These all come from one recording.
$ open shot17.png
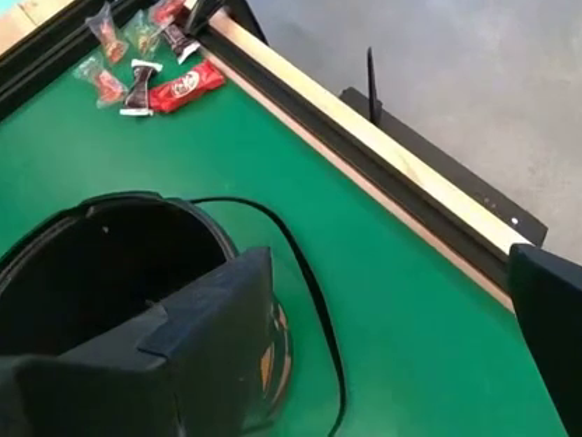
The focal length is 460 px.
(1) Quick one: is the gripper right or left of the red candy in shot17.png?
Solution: right
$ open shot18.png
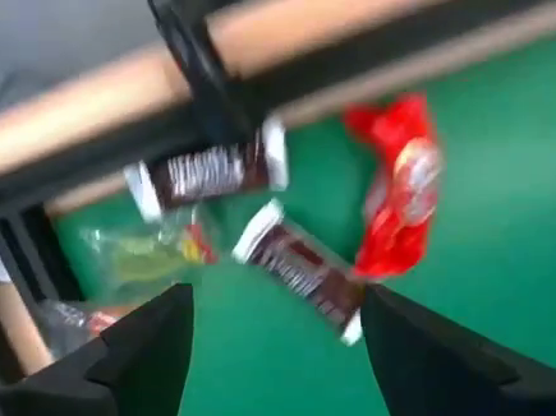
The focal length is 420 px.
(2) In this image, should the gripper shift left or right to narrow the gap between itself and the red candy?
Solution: right
